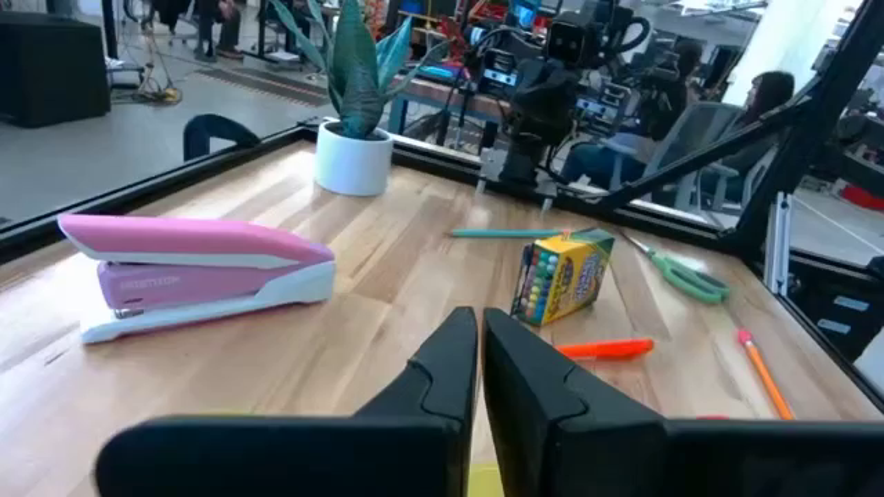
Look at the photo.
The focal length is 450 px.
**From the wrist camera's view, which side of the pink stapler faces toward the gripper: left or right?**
Right.

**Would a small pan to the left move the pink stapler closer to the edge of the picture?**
No.

